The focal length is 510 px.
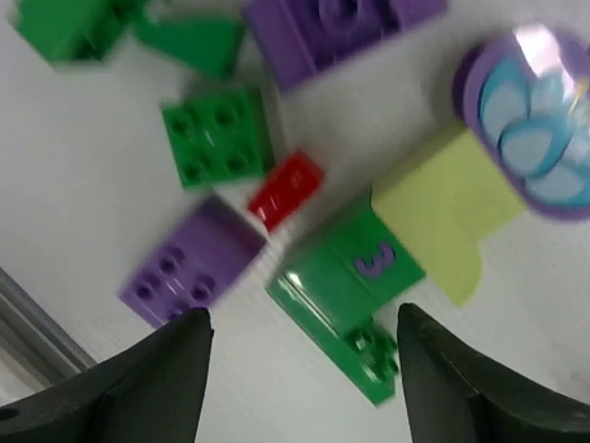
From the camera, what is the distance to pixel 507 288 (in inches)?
7.73

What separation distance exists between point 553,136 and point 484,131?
0.020 m

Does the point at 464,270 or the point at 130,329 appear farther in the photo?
the point at 130,329

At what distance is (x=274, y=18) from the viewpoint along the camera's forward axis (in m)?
0.163

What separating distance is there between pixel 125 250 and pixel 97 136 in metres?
0.048

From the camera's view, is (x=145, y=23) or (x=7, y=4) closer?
(x=145, y=23)

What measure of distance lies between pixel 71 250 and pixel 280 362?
0.338 feet

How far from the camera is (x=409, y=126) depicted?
0.604 feet

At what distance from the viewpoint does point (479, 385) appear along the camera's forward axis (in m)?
0.083

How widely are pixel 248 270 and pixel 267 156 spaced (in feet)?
0.170

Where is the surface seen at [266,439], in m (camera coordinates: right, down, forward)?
(-0.014, 0.105, 0.241)

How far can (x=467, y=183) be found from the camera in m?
0.156

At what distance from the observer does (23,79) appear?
8.06 inches

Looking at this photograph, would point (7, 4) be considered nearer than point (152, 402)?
No

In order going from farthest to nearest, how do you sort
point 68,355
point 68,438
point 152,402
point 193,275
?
point 68,355, point 193,275, point 152,402, point 68,438

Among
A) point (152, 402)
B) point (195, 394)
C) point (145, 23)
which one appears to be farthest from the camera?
point (145, 23)

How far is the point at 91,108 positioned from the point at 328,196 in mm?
98

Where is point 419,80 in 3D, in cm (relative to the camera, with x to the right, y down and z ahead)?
(4.3, -4.9, 17.9)

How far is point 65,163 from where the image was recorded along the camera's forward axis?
0.213 m

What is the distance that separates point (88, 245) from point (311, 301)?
0.348 feet

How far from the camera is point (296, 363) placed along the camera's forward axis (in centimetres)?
22.4

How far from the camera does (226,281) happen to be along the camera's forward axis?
196mm

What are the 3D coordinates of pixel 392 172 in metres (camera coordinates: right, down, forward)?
(0.035, -0.017, 0.181)
